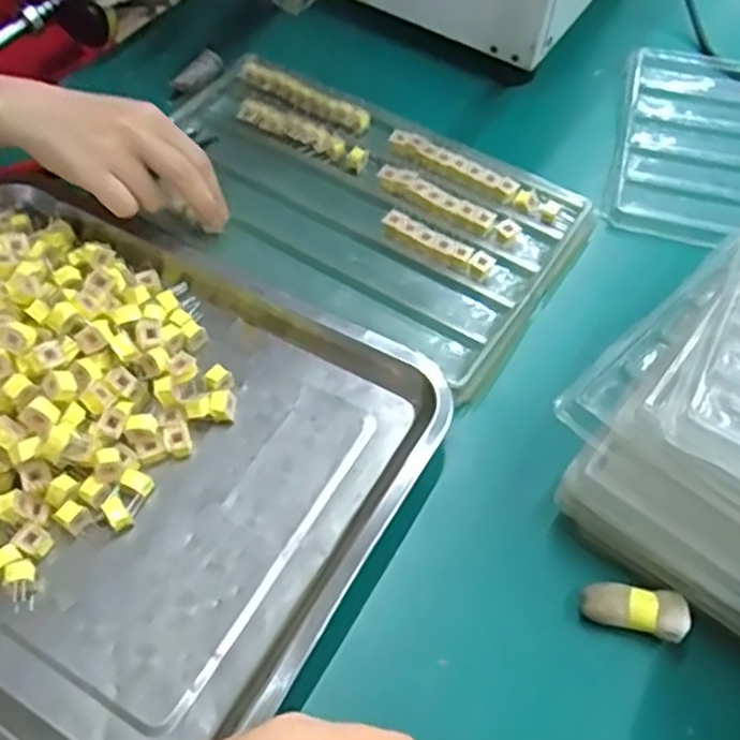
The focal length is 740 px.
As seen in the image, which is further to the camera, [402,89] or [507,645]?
[402,89]

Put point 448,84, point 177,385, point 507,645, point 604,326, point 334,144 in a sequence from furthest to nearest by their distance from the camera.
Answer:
point 448,84
point 334,144
point 604,326
point 177,385
point 507,645

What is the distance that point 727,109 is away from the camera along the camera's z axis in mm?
608

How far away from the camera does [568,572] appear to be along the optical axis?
1.325 ft

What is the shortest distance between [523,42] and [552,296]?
22.7 centimetres

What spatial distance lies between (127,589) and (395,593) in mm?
142

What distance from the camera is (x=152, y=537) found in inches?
16.07

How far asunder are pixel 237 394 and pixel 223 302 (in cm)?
8.3

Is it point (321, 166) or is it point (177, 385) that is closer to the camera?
point (177, 385)

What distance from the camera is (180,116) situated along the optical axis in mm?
583

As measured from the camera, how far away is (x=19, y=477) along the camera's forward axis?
0.396 meters

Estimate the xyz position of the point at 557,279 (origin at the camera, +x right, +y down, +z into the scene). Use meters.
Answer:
(0.130, -0.063, 0.514)

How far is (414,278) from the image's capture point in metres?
0.528

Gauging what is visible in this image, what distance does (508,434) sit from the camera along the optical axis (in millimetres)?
449

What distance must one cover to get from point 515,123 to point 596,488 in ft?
1.168

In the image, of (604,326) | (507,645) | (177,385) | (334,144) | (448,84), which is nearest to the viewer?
(507,645)

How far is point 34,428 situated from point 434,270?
0.277m

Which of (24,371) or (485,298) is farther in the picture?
(485,298)

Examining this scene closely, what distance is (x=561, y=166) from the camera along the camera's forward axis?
60.2 cm

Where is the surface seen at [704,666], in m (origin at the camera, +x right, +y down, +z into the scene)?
(0.168, 0.149, 0.370)

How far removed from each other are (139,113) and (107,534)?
0.848 ft

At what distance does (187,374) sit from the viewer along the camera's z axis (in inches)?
17.36

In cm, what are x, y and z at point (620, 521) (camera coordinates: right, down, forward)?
(12.9, 7.8, 37.9)
